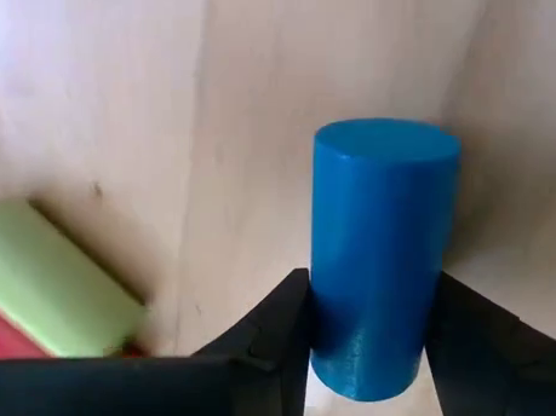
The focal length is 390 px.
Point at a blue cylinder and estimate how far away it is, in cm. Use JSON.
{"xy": [384, 159], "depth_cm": 6.9}
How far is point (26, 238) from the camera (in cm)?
12.9
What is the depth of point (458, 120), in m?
0.092
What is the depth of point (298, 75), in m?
0.097
